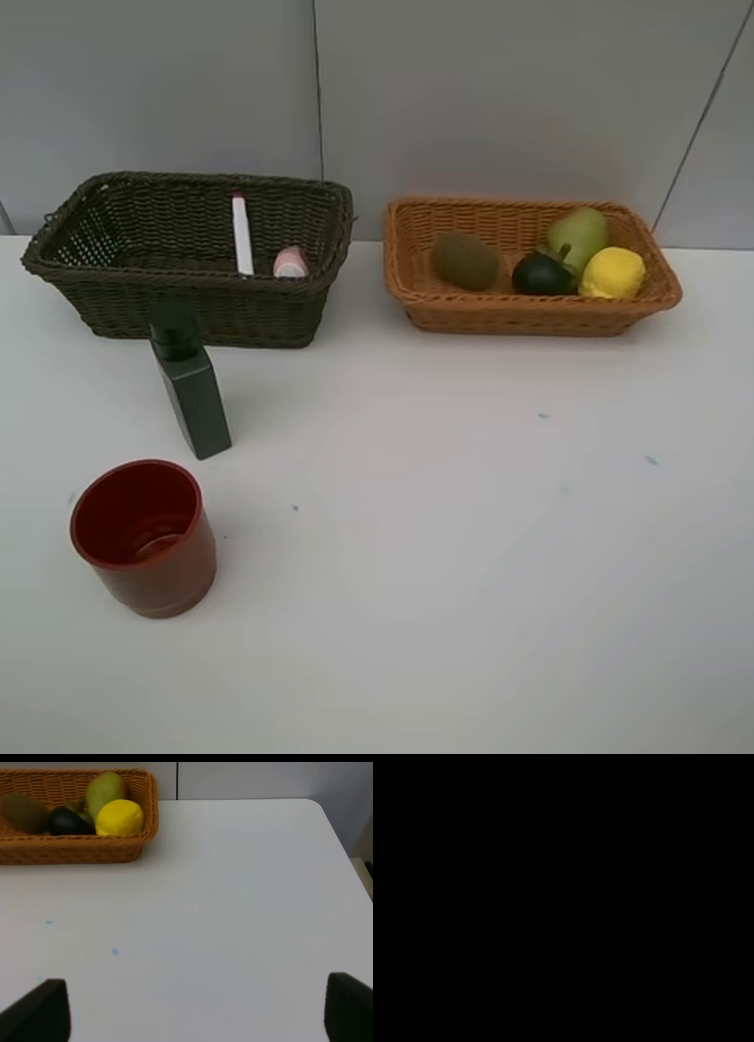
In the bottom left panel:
How far do I shift left or right to line up with the orange basket at pixel x=76, y=850 (inches)? 6.2in to the left
Along the gripper's forward direction, how far do the fingertips have left to the orange basket at pixel x=76, y=850 (inches)? 15.4in
